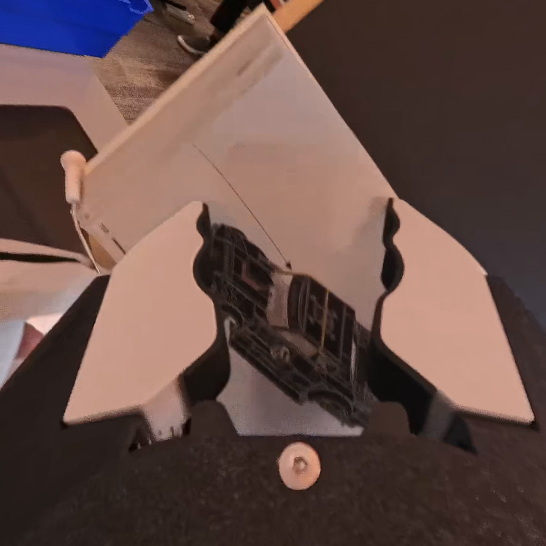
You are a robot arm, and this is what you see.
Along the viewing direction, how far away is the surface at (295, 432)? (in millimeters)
167
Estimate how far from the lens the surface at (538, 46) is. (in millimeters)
113
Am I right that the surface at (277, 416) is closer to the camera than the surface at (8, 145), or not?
Yep
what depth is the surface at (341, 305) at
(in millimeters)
147
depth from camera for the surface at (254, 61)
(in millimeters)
125
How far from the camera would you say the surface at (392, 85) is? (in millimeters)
127
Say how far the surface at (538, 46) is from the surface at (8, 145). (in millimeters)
407
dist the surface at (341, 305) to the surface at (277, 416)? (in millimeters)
60
